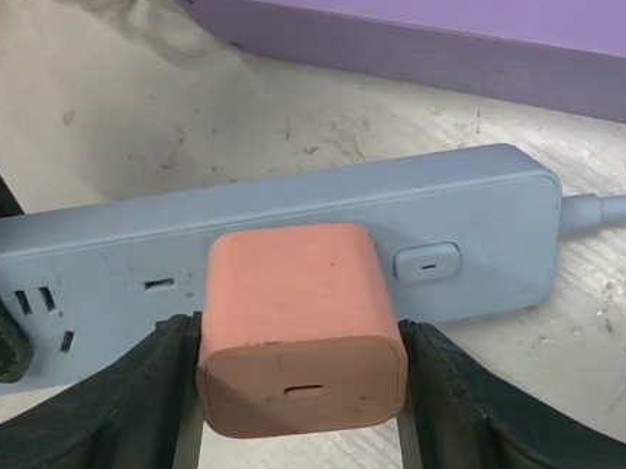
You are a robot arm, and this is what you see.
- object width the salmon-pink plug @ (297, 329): 3.9 cm.
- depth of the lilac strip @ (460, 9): 16.9 cm.
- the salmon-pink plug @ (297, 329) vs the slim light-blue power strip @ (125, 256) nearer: The salmon-pink plug.
